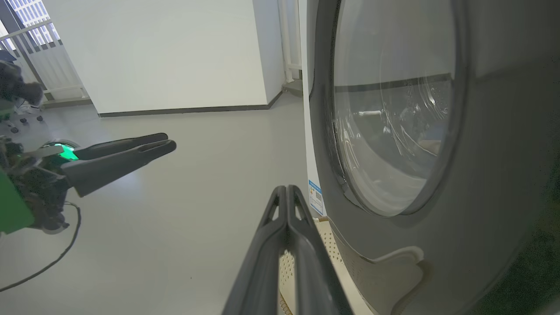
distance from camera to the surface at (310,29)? 397 millimeters
